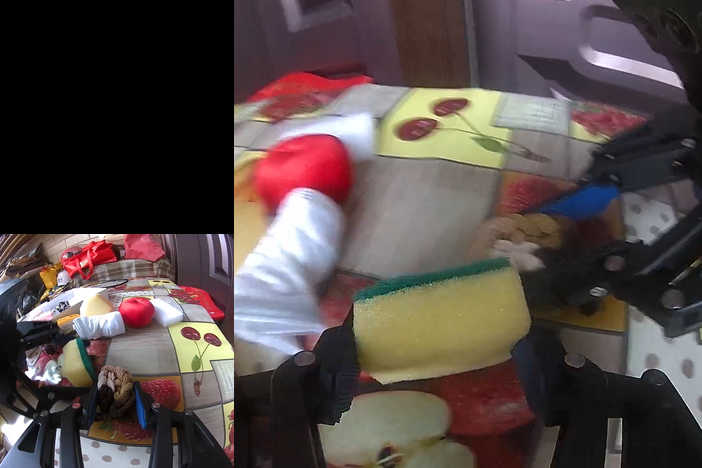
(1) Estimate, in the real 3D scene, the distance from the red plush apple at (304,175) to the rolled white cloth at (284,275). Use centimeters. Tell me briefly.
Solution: approx 6.2 centimetres
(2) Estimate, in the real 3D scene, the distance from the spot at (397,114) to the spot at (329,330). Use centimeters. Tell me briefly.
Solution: approx 22.9 centimetres
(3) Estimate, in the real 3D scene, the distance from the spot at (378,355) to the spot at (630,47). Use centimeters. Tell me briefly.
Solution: approx 56.4 centimetres
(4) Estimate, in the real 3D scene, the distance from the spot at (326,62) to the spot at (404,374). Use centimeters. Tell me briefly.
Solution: approx 73.3 centimetres
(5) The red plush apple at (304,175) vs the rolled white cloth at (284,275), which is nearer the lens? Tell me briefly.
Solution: The rolled white cloth.
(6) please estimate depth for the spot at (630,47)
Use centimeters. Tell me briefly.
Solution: Close to 37.6 centimetres.
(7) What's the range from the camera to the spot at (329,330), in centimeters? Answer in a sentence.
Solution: The depth is 8.7 centimetres.
